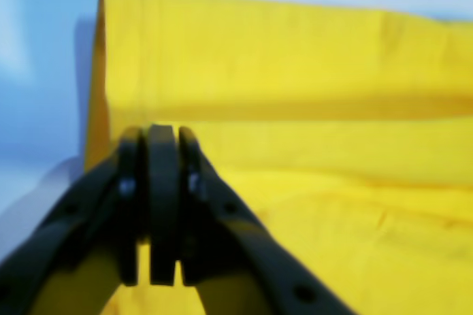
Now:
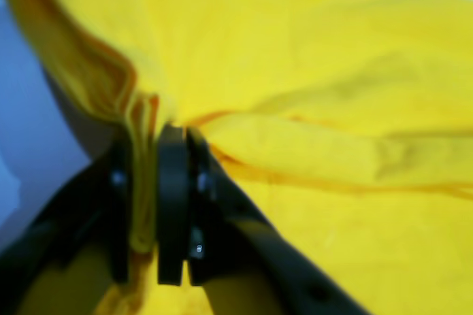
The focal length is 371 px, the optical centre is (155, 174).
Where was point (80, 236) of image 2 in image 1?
on the gripper
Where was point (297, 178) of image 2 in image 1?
hidden
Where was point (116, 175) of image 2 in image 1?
on the gripper
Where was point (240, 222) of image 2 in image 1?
on the gripper
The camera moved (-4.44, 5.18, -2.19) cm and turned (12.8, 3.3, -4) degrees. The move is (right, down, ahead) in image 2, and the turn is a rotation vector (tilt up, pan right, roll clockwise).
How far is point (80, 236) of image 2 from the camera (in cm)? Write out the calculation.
Match in image 1: it moves with the camera, so can't triangulate
Depth ≈ 7.8 cm
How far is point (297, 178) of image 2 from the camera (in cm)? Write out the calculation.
Match in image 1: hidden, so can't triangulate
Depth ≈ 16.2 cm
